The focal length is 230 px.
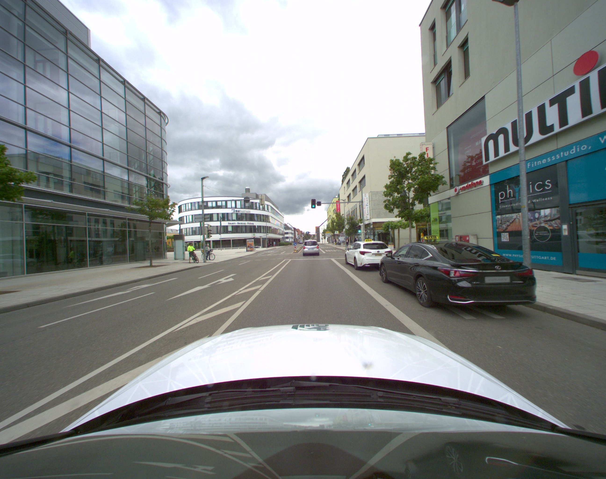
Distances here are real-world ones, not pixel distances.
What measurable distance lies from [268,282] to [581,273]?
10.1 meters

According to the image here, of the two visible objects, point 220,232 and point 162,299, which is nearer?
point 162,299

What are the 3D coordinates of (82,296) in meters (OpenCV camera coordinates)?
(-8.01, 2.07, 8.10)

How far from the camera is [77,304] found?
675 cm

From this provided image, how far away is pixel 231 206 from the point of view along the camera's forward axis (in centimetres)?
6736

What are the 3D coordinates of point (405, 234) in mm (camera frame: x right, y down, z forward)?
(13530, -554, 31083)

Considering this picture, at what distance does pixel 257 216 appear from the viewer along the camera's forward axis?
249 feet

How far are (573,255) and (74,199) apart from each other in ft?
87.3

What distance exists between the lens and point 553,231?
7.91m

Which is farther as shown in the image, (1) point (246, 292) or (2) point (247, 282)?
(2) point (247, 282)

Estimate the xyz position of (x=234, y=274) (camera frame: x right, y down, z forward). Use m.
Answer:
(-3.59, 1.76, 11.15)

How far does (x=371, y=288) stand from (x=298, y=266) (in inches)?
270

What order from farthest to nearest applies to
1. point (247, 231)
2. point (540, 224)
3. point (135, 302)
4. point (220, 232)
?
point (247, 231) → point (220, 232) → point (540, 224) → point (135, 302)

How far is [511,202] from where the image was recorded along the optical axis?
31.2 ft

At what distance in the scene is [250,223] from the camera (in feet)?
230

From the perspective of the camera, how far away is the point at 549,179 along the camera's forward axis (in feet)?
26.2

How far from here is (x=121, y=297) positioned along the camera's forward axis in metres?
7.38

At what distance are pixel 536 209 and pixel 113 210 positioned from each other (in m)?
26.9

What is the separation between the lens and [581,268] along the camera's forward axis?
714cm

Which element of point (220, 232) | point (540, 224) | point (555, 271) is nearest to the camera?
point (555, 271)

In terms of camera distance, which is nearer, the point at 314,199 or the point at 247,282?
the point at 247,282

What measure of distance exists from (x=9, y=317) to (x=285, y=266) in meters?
10.0

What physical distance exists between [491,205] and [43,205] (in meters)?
25.0
